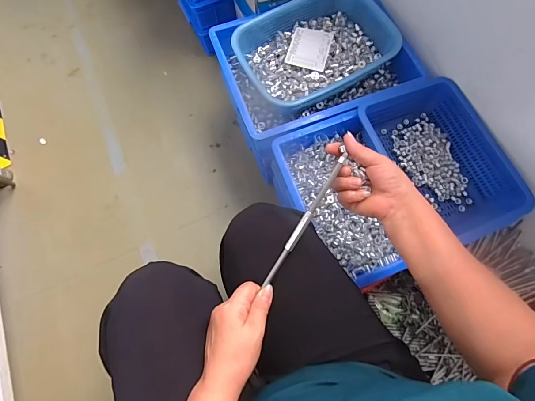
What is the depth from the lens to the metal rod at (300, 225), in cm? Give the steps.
Opposite edges: (345, 147), (265, 287)
True size across the view ≈ 21.4 cm
Apparent size = sqrt((345 - 265)^2 + (287 - 147)^2) = 161 px
Focal length ≈ 330 px
Depth = focal length * true size / apparent size = 330 * 21.4 / 161 = 43.9 cm
